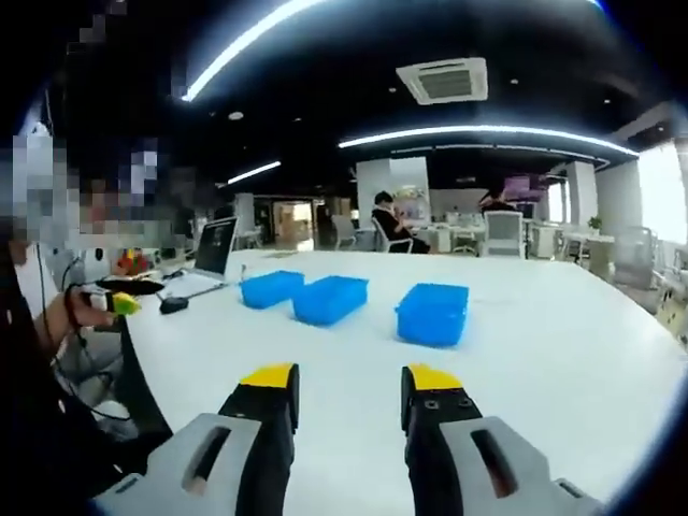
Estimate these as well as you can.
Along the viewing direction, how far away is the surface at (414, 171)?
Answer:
~3995 millimeters
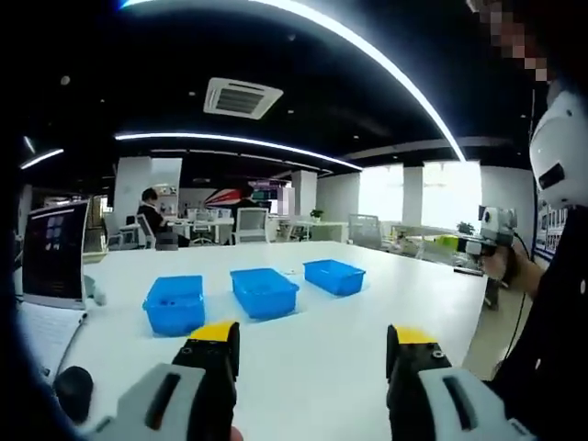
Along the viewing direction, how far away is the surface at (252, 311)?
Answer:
~350 millimeters
